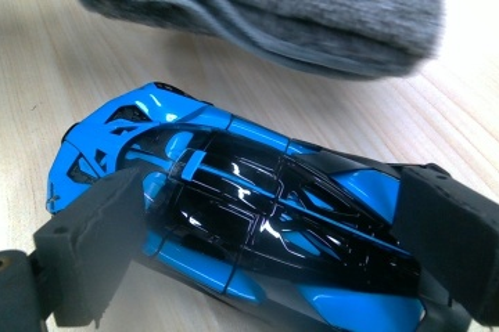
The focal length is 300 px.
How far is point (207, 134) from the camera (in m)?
0.114
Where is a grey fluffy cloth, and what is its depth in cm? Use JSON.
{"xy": [347, 38], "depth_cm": 10.6}
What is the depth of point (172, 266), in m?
0.096
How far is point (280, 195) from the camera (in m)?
0.101
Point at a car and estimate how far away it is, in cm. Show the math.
Position in the image: (269, 206)
Opposite edges: (60, 149), (421, 268)
Size in the image = √((421 − 60)² + (268 − 149)²) = 380 px
True size ≈ 13.0 cm
Depth = focal length × true size / size in the image = 300 × 13.0 / 380 = 10.3 cm
